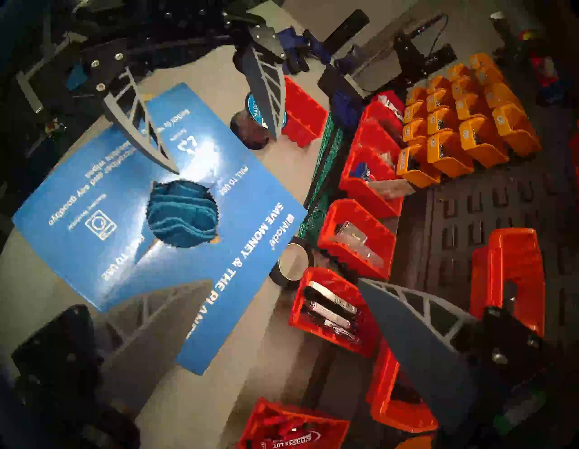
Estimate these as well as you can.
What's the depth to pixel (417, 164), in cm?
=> About 53.0 centimetres.
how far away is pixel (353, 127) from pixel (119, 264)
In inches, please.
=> Looks like 28.0 inches.
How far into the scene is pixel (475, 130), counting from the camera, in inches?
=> Depth: 15.7 inches.
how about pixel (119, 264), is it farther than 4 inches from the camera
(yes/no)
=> Yes
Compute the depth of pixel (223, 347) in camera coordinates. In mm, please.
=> Depth: 384 millimetres.
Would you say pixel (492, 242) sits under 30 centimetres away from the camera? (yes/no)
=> Yes
